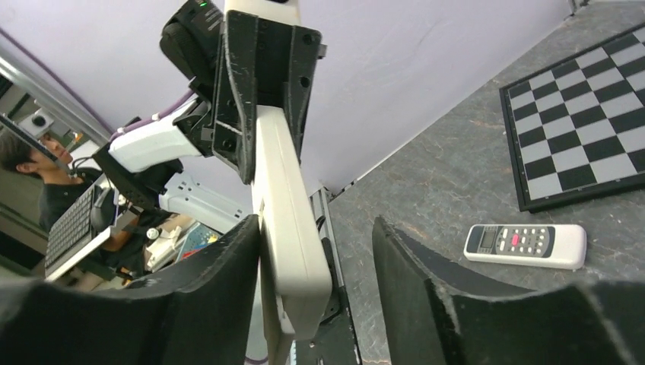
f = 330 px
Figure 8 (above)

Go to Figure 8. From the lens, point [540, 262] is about 0.376 m away.
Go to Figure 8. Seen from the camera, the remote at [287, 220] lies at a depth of 0.129 m.
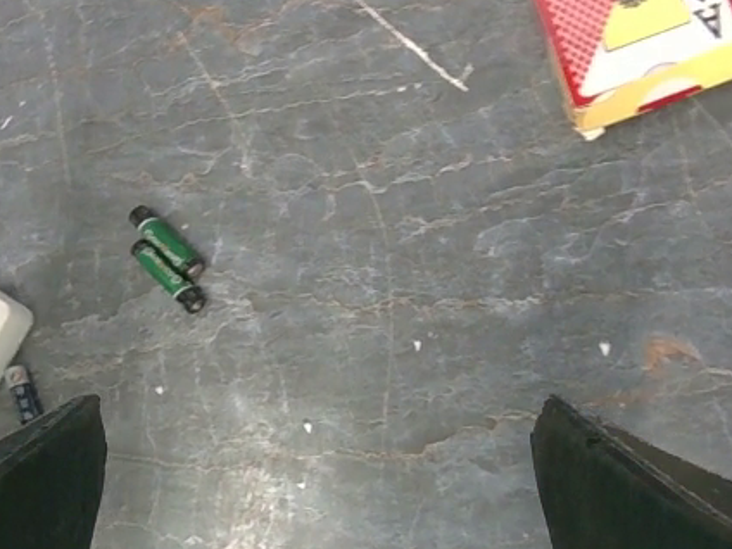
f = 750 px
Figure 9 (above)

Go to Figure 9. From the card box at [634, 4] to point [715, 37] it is 0.032 m.
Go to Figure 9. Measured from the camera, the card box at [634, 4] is 0.294 m away.
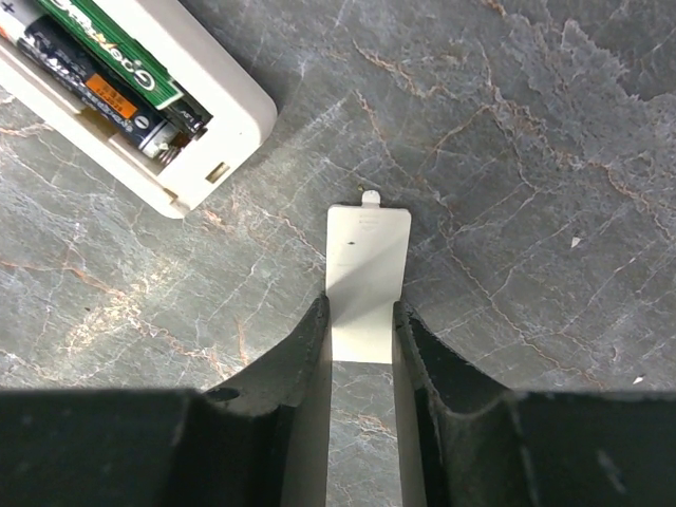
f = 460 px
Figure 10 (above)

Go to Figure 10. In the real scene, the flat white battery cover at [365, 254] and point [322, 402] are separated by 0.055 m, point to point.
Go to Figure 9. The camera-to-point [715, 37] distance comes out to 0.284 m.
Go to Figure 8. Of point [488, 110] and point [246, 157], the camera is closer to point [246, 157].
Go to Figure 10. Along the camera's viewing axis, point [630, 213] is 0.126 m out.
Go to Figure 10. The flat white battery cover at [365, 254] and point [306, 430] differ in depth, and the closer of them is point [306, 430].
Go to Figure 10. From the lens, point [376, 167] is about 0.125 m away.
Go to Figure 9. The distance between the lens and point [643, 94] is 0.286 m.
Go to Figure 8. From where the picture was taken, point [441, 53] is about 0.755 m away.
